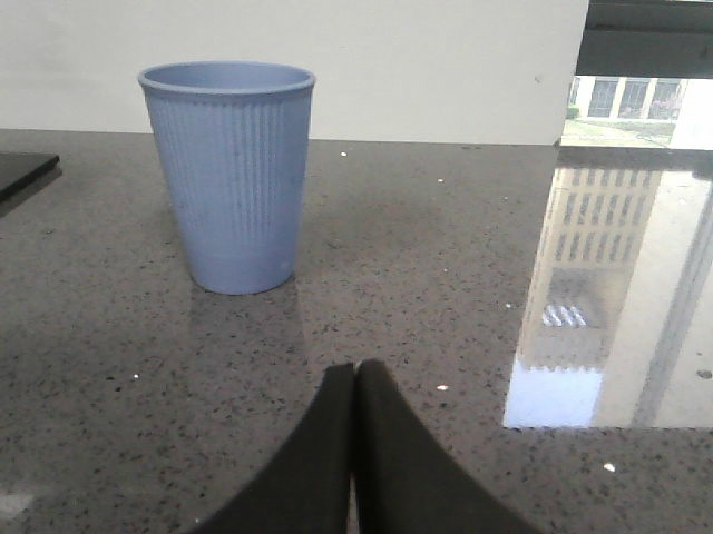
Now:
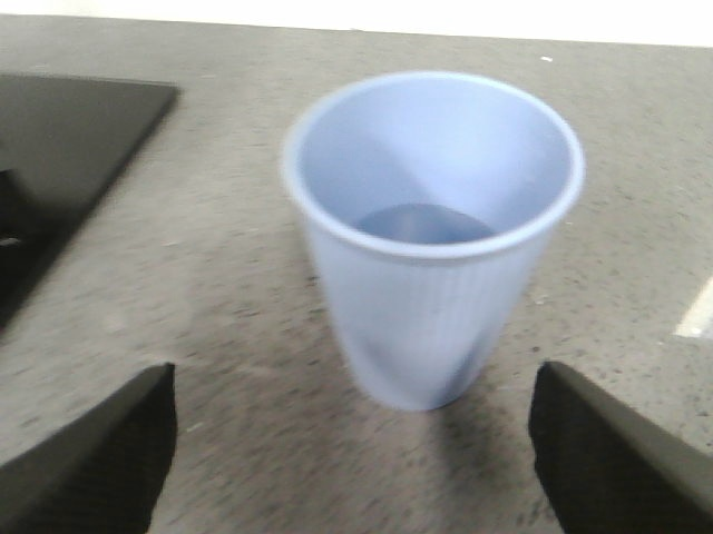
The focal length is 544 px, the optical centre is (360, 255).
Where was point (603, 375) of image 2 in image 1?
[377, 273]
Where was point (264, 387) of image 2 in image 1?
[121, 292]
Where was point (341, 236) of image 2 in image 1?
[174, 91]
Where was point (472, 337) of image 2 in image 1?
[269, 193]
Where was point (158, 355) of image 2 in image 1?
[29, 282]
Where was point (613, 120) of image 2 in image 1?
[394, 172]
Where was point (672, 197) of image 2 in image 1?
[430, 202]
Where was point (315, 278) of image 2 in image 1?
[168, 243]
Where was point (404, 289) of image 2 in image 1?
[215, 132]
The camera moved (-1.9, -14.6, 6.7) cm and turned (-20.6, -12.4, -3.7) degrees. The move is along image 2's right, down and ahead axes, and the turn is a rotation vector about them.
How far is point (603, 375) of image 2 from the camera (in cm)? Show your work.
Same point in image 1: (377, 273)
Lens distortion: small
Without the rotation = (377, 273) rotated by (20.6, 12.4, 3.7) degrees = (509, 73)
Parallax in y = 73 − 375 = -302 px
Pixels from centre = 73 − 255 = -182 px
Depth = (focal length × move down − pixels from centre × move ahead) / parallax = (544 × (-14.6) − (-182) × 6.7) / (-302) = (-7942.4 − (-1219.4)) / (-302) = -6723 / (-302) = 22.3 cm
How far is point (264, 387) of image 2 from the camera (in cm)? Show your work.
Same point in image 1: (121, 292)
Lens distortion: small
Without the rotation = (121, 292) rotated by (20.6, 12.4, 3.7) degrees = (249, 84)
Parallax in y = 84 − 387 = -303 px
Pixels from centre = 84 − 255 = -171 px
Depth = (focal length × move down − pixels from centre × move ahead) / parallax = (544 × (-14.6) − (-171) × 6.7) / (-303) = (-7942.4 − (-1145.7)) / (-303) = -6796.7 / (-303) = 22.4 cm
